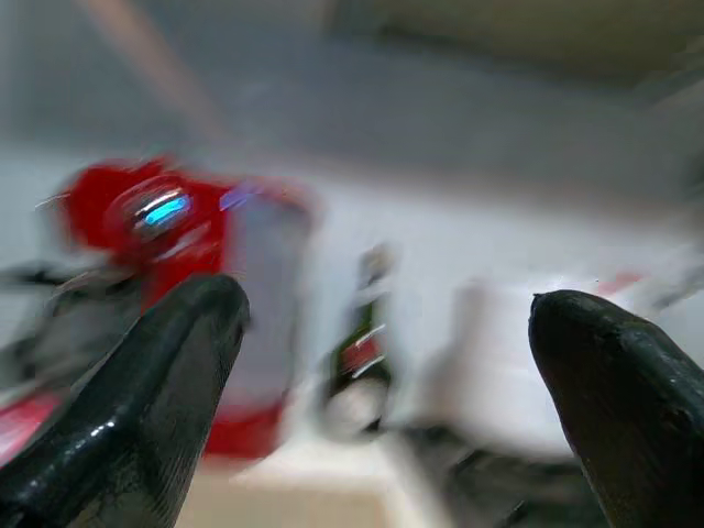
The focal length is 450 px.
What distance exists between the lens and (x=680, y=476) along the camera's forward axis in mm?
59

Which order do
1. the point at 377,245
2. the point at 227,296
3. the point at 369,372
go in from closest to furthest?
1. the point at 227,296
2. the point at 369,372
3. the point at 377,245

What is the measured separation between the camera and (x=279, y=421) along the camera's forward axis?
0.471m

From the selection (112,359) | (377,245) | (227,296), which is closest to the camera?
(112,359)

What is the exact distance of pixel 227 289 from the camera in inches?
3.53

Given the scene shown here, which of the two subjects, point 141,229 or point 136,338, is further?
point 141,229

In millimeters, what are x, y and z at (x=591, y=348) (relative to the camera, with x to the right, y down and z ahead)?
(41, 16, 77)

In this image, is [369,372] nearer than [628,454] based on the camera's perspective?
No

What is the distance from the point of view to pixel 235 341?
9.5cm

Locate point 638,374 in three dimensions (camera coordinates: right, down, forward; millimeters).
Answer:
(42, 17, 65)

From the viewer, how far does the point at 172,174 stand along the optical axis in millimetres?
422

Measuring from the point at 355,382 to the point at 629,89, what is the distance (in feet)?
2.436

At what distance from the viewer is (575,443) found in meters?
0.083

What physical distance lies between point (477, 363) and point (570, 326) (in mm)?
406

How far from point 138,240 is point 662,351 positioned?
42.9 centimetres

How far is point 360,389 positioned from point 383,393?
2.9 cm

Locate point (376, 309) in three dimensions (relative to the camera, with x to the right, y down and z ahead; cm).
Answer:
(3.0, 6.6, 56.8)

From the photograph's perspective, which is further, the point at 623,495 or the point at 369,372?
the point at 369,372

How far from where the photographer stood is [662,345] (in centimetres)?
6.8

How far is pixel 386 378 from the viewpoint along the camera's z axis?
0.544 meters

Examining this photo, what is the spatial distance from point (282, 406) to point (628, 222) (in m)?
0.721

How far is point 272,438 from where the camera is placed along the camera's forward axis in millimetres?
456

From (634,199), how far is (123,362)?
3.139ft
